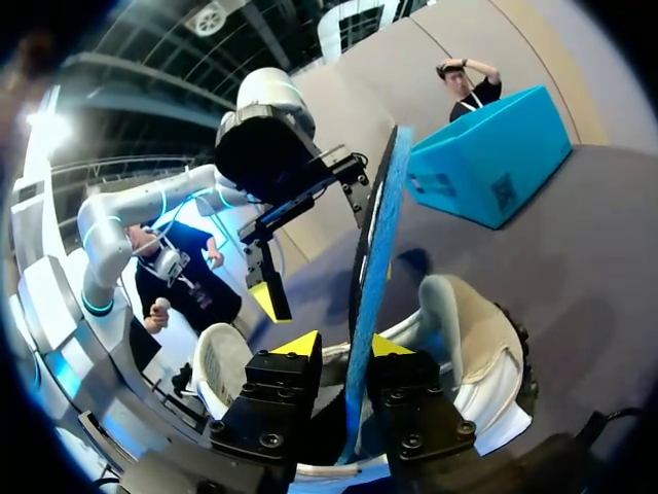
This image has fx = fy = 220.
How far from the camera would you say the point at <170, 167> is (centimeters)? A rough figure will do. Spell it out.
Four hundred three centimetres.
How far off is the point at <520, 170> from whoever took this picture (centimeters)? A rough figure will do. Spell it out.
Twenty-two centimetres.
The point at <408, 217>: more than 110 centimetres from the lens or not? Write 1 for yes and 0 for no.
0
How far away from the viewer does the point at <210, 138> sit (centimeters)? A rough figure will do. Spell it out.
Four hundred twenty-three centimetres.
